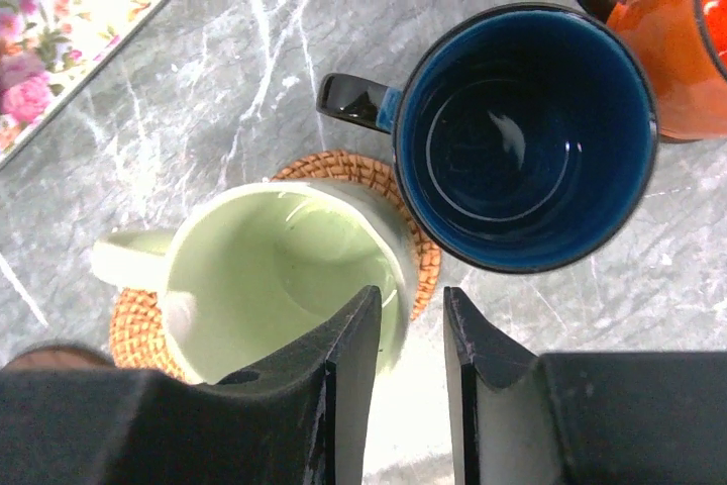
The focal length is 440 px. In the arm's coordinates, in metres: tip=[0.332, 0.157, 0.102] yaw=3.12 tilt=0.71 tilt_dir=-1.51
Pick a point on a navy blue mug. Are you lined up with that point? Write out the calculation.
Navy blue mug: at (517, 120)
Spot straight below the gripper: (430, 248)
Offset right in the image: about 0.044 m
Offset up in the image: about 0.067 m
Image right, in the arm's axes = (cos(yaw), sin(yaw)) = (cos(3.12), sin(3.12)) = (-1.000, 0.022)
Image up, in the arm's axes = (-sin(yaw), cos(yaw)) = (-0.022, -1.000)
Move = offset right * image right + offset up * image up = 0.044 * (-1.000, 0.022) + 0.067 * (-0.022, -1.000) = (-0.045, -0.066) m
New position = tip + move = (0.332, 0.157) + (-0.045, -0.066) = (0.287, 0.091) m
Length of the move = sqrt((-0.045)^2 + (-0.066)^2) = 0.080 m
Lined up (within 0.02 m)? 0.080 >= 0.02, so no
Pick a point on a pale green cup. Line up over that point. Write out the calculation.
Pale green cup: at (274, 253)
Spot straight below the gripper: (430, 248)
Offset right in the image: about -0.077 m
Offset up in the image: about 0.001 m
Image right, in the arm's axes = (cos(yaw), sin(yaw)) = (cos(3.12), sin(3.12)) = (-1.000, 0.022)
Image up, in the arm's axes = (-sin(yaw), cos(yaw)) = (-0.022, -1.000)
Move = offset right * image right + offset up * image up = -0.077 * (-1.000, 0.022) + 0.001 * (-0.022, -1.000) = (0.077, -0.003) m
New position = tip + move = (0.332, 0.157) + (0.077, -0.003) = (0.409, 0.154) m
Length of the move = sqrt(0.077^2 + (-0.003)^2) = 0.077 m
Already lined up (within 0.02 m)? 0.077 >= 0.02, so no
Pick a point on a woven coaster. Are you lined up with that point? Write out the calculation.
Woven coaster: at (136, 343)
Spot straight below the gripper: (430, 248)
Offset right in the image: about -0.172 m
Offset up in the image: about -0.057 m
Image right, in the arm's axes = (cos(yaw), sin(yaw)) = (cos(3.12), sin(3.12)) = (-1.000, 0.022)
Image up, in the arm's axes = (-sin(yaw), cos(yaw)) = (-0.022, -1.000)
Move = offset right * image right + offset up * image up = -0.172 * (-1.000, 0.022) + (-0.057) * (-0.022, -1.000) = (0.173, 0.053) m
New position = tip + move = (0.332, 0.157) + (0.173, 0.053) = (0.505, 0.210) m
Length of the move = sqrt(0.173^2 + 0.053^2) = 0.181 m
Lined up (within 0.02 m)? 0.181 >= 0.02, so no
